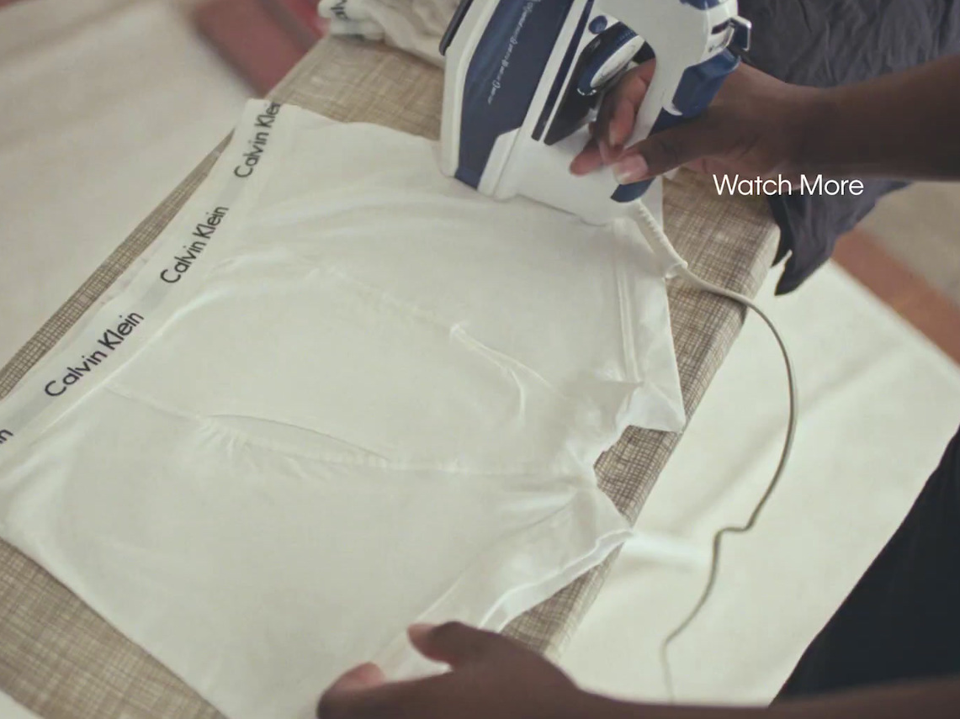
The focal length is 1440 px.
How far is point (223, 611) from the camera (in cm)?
89.7
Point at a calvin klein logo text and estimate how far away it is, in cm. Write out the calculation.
Position in the image: (95, 355)
Endpoints: (48, 395), (140, 314)
Size in pixels = √((140 - 48)² + (395 - 314)²) = 123 px
Physical size ≈ 8.4 cm
Depth = focal length × physical size / size in pixels = 1440 × 8.4 / 123 = 98.3 cm
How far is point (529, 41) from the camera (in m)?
0.983
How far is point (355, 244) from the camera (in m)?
1.051
